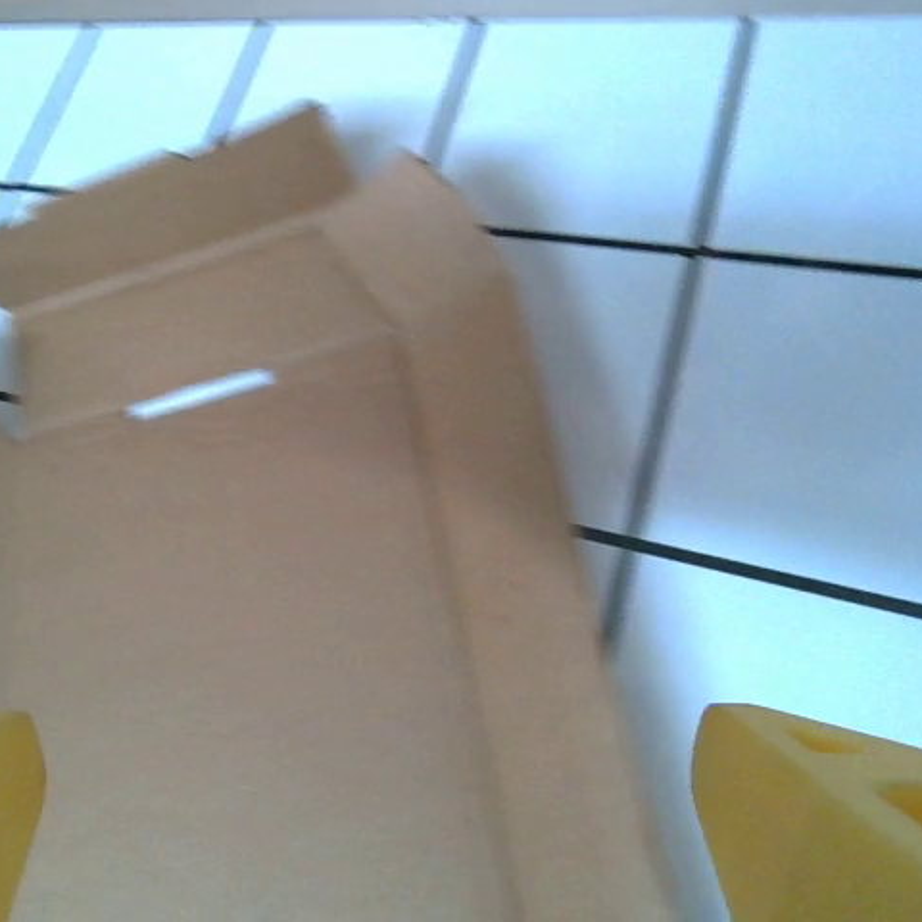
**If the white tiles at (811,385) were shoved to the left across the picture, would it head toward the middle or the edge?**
the middle

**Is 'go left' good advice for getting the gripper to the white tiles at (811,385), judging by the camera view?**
no

